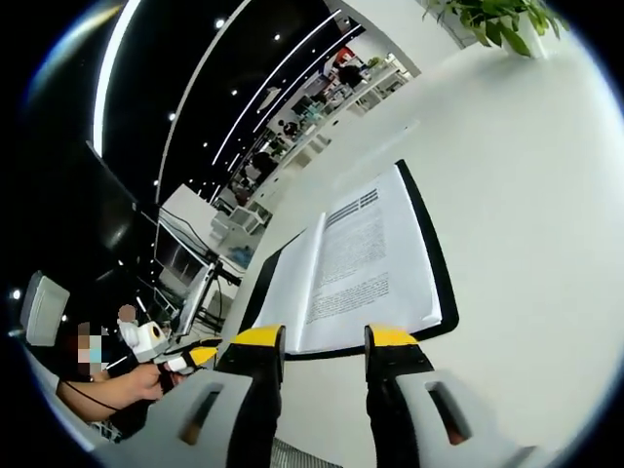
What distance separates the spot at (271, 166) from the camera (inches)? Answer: 176.3 inches.
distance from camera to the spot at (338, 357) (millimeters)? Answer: 202 millimeters.
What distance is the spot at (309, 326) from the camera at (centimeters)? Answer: 25.7 centimeters.
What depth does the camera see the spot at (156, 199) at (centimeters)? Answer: 338.4 centimeters.
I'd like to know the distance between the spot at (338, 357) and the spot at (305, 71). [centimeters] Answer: 703.2 centimeters.
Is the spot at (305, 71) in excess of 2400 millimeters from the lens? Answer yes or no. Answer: Yes.
